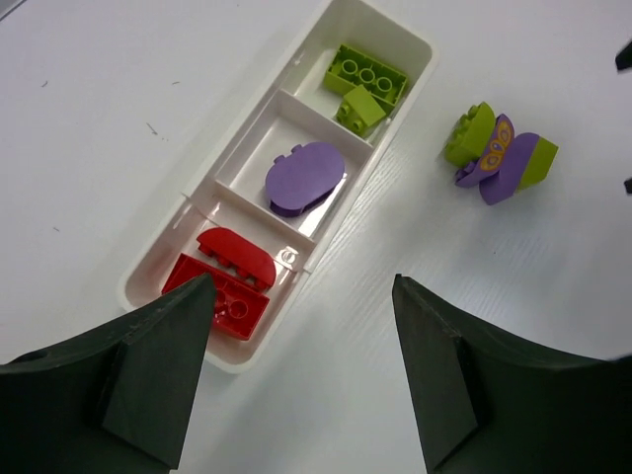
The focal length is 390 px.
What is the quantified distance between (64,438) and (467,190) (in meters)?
0.336

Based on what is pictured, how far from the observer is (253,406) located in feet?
0.944

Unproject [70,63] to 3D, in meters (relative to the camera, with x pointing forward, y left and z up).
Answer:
(0.314, 0.204, 0.142)

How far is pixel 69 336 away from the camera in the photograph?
0.279 metres

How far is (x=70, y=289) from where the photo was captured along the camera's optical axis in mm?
285

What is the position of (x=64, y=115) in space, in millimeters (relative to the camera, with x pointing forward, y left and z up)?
(306, 204, 98)

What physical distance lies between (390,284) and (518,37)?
281mm

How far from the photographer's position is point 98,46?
31.9 centimetres

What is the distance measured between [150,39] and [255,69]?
0.091m

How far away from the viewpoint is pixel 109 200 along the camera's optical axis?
0.981 ft

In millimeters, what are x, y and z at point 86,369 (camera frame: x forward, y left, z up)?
(70, 42, -24)

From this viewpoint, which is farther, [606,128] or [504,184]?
[606,128]

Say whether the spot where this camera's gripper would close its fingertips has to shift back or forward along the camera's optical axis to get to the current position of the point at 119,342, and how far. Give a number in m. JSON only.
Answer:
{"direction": "back", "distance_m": 0.065}

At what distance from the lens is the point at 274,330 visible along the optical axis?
24.3 cm

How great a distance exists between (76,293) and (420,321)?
27.2 cm

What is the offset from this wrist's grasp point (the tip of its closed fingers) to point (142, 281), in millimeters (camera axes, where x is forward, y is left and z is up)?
(104, 110, -11)

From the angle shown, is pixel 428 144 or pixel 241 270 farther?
pixel 428 144

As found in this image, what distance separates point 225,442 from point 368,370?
0.119 m

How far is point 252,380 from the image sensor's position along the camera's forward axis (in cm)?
29.1

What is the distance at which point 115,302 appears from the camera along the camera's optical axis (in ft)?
0.942

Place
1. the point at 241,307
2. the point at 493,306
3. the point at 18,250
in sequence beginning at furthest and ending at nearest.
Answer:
1. the point at 493,306
2. the point at 18,250
3. the point at 241,307

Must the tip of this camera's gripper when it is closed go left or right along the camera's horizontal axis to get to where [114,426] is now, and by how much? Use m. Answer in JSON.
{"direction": "left", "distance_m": 0.035}

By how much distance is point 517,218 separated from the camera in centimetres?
34.4

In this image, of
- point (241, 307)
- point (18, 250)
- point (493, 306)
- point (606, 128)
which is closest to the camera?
point (241, 307)

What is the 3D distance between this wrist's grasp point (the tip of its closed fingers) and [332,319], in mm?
165

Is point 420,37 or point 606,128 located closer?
point 420,37

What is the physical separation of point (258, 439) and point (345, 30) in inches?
12.99
